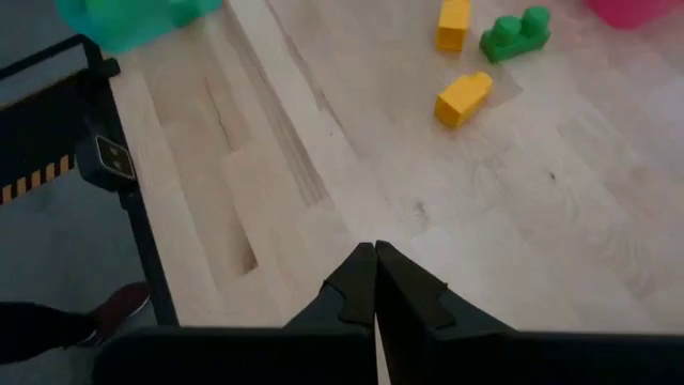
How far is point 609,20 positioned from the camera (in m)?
0.38

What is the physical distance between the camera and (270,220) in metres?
0.35

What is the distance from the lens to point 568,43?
14.91 inches

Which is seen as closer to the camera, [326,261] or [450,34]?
[326,261]

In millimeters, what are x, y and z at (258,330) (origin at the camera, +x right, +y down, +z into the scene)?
(-9, 14, 35)

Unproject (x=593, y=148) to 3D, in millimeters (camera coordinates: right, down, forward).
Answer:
(245, -46, 336)

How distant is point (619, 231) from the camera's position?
308 mm

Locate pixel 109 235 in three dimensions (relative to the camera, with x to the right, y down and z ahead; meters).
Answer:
(-0.890, 0.155, 1.305)

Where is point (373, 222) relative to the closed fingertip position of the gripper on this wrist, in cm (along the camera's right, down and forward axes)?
(1.9, 0.9, 23.0)

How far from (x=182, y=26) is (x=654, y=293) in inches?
23.36

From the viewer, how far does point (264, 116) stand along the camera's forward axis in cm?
39.7

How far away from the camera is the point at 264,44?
0.43m

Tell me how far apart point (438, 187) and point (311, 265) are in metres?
0.15

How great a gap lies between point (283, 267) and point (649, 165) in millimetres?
361

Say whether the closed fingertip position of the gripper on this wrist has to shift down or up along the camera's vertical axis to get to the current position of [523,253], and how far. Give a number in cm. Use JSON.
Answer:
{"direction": "down", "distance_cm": 3.5}

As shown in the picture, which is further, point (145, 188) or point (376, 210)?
point (145, 188)

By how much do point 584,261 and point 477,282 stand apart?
0.313 ft

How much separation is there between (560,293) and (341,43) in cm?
35.1

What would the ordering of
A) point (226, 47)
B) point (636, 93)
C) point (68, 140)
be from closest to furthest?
point (636, 93) < point (226, 47) < point (68, 140)

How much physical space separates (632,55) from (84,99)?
0.65 metres

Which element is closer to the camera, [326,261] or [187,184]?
[326,261]

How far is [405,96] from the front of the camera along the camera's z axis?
15.01 inches

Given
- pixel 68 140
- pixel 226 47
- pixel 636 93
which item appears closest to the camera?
pixel 636 93

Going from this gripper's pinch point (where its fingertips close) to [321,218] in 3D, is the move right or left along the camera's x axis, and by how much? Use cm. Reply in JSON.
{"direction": "left", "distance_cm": 3.3}

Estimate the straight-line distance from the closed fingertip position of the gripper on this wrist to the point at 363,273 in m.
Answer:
0.03

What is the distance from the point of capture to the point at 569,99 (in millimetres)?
356

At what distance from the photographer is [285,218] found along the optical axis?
35.2 cm
